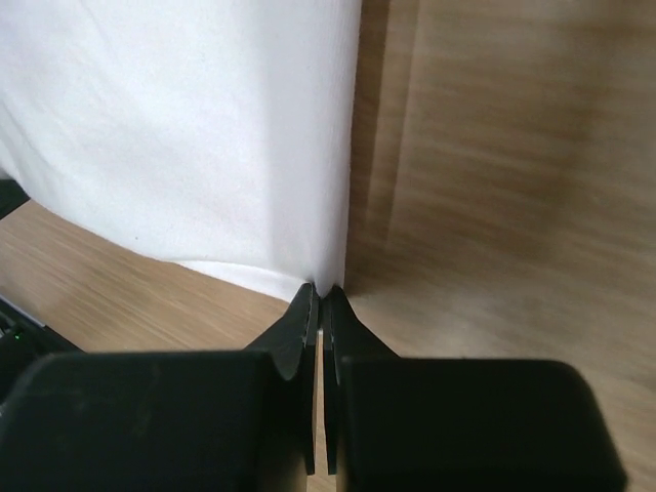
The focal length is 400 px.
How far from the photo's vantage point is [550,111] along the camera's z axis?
0.086 m

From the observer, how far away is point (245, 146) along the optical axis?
0.131 metres

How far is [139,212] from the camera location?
178 mm

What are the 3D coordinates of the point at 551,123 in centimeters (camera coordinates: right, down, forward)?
(4.9, -2.7, 8.8)

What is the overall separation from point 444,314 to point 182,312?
162mm

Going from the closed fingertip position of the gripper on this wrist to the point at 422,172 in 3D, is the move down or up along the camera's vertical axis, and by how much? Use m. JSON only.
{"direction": "up", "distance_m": 0.038}

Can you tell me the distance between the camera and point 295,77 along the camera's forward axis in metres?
0.109

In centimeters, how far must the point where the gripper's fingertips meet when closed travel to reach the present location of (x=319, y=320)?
3.9

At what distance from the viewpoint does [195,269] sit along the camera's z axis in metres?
0.183

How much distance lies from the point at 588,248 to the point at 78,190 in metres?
0.210

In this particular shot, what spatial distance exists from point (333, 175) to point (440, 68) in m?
0.042

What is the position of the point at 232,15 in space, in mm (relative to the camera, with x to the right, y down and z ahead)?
(-26, -62, 107)

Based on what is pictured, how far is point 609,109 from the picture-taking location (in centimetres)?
8.1

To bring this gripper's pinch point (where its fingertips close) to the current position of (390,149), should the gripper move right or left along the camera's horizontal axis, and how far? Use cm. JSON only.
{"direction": "right", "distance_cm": 2.0}

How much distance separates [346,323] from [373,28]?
0.239ft

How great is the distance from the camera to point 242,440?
0.033 m

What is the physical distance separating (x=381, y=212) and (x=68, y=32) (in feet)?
0.420

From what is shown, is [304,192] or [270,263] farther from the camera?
[270,263]

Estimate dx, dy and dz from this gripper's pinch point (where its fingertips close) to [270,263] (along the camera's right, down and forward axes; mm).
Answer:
(-20, -11, 7)

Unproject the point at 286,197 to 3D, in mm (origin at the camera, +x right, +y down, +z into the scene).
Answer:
(-14, -16, 134)

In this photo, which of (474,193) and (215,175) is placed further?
(215,175)

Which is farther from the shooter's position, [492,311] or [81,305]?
[81,305]

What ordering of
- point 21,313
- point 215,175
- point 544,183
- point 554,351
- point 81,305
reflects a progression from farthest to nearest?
1. point 21,313
2. point 81,305
3. point 215,175
4. point 554,351
5. point 544,183

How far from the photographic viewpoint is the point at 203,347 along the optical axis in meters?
0.246

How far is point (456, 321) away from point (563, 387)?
0.329 ft

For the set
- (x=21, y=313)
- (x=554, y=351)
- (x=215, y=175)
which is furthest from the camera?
(x=21, y=313)

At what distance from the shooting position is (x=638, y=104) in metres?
0.078
